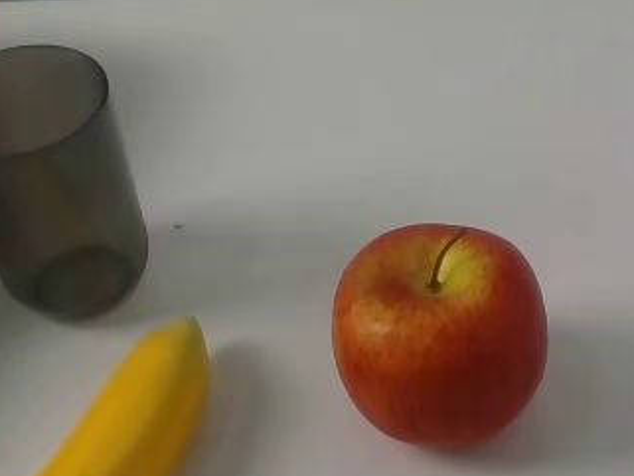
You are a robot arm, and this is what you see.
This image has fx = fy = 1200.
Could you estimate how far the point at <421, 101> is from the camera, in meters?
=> approximately 0.599 meters
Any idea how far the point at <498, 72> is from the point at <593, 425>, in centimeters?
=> approximately 22.3 centimeters
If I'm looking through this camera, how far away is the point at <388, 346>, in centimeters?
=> approximately 40.8 centimeters
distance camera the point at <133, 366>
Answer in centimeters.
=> approximately 45.1 centimeters
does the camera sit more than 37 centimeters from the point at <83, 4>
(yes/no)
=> yes
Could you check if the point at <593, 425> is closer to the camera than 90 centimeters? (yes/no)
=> yes
